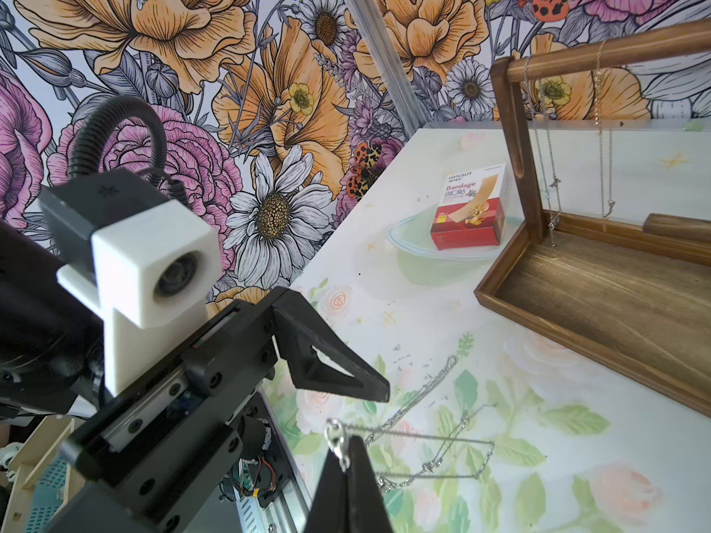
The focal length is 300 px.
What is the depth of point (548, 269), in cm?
41.1
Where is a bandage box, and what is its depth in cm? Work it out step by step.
Location: (470, 209)
Edge pixels: (464, 247), (476, 169)
Size in pixels = √((476 − 464)² + (247 − 169)²) = 79 px
Real size ≈ 13.6 cm
Depth = focal length × real size ÷ size in pixels = 300 × 13.6 ÷ 79 = 51.6 cm
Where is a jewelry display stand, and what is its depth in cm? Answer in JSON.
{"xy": [660, 298], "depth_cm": 32.7}
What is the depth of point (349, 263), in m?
0.673
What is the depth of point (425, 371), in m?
0.441
